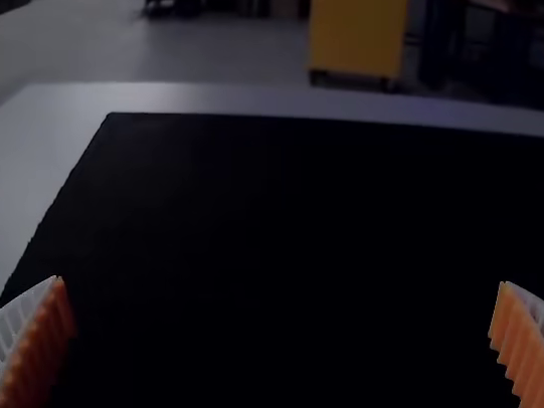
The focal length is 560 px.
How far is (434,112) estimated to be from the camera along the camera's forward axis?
1.094 meters

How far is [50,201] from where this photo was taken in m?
0.616

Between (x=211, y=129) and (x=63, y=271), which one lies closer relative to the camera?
(x=63, y=271)

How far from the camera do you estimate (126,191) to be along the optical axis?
649mm

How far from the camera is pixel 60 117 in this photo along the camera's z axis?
91.4cm

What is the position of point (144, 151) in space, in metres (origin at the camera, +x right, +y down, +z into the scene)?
(-0.182, -0.075, 0.771)

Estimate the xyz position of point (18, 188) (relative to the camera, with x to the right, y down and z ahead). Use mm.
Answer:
(-325, -20, 642)

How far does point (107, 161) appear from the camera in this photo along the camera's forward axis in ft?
2.404

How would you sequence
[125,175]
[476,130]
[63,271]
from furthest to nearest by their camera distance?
[476,130], [125,175], [63,271]

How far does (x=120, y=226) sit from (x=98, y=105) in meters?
0.497

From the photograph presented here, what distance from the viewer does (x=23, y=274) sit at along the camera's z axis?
0.472 meters

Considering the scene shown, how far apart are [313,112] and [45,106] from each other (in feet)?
1.694

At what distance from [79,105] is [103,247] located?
549 millimetres

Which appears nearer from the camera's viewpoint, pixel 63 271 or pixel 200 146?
pixel 63 271

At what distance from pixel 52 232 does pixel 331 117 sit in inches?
23.01

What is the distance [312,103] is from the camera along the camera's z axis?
107.4 cm

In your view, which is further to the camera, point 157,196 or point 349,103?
point 349,103

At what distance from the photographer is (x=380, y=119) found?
1007mm

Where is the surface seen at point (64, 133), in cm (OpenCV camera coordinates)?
(-33.6, -11.4, 83.5)

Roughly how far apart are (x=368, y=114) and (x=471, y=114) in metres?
0.251

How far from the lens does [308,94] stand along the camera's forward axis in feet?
3.700

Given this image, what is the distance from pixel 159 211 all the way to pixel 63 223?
111 millimetres

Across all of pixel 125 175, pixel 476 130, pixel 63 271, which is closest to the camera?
pixel 63 271
